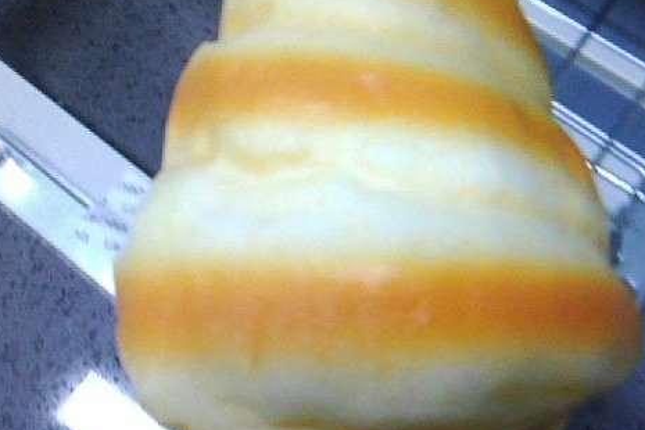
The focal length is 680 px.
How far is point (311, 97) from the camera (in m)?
0.077
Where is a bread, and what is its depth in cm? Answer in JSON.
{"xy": [373, 301], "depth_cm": 6.8}
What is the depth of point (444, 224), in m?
0.073
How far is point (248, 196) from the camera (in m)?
0.074
